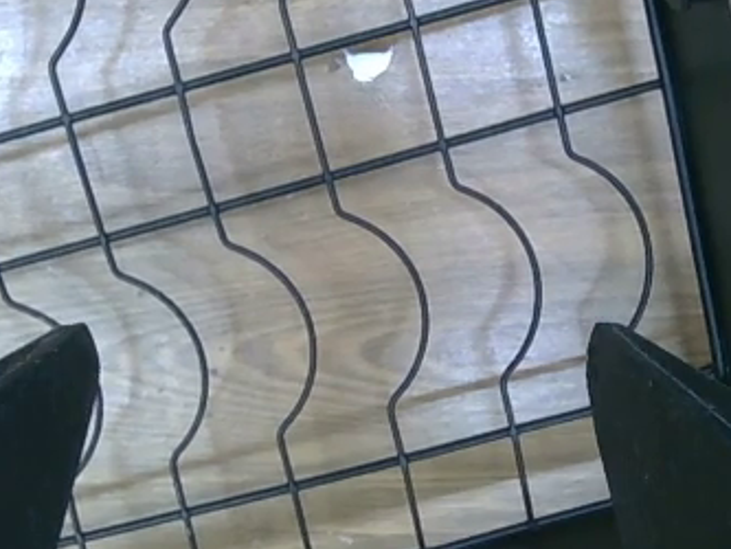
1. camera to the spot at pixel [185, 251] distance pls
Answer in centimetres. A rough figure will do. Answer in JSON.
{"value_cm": 28}
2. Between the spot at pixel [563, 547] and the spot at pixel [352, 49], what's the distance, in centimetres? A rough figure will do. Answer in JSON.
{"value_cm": 17}
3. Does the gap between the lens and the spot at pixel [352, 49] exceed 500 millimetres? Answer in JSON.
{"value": false}
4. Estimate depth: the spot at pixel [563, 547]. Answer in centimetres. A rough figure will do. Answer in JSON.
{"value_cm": 27}
